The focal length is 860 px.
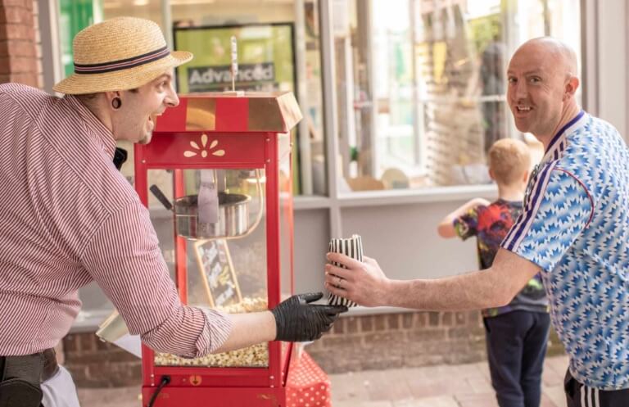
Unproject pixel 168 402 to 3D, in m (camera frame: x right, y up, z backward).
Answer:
(-0.53, -0.72, -3.11)

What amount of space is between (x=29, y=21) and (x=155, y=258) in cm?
323

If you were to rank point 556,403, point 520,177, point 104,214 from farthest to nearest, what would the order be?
point 556,403 → point 520,177 → point 104,214

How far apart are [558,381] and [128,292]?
3724 mm

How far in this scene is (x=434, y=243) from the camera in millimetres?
5613

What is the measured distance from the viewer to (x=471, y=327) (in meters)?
5.68

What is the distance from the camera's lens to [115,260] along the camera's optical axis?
2234 mm

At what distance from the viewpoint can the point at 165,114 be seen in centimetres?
291

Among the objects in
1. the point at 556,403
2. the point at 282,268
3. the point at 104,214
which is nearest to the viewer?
the point at 104,214

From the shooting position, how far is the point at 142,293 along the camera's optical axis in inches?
90.0

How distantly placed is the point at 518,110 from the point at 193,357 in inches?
52.3

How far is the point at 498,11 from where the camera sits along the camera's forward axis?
5.66 metres

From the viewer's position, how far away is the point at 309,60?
5523 millimetres

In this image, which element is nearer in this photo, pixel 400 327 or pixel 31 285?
pixel 31 285

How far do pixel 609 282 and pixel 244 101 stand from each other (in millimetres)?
1289

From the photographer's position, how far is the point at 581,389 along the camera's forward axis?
2703 millimetres

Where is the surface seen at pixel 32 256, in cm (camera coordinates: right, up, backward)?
(-74, -14, -226)

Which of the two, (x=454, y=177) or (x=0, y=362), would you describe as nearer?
(x=0, y=362)

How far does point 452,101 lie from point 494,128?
334mm

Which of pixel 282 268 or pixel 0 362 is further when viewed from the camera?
pixel 282 268

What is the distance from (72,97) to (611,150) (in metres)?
1.56

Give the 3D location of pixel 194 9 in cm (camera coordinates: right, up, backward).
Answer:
(-76, 122, -543)

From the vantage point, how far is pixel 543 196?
244cm
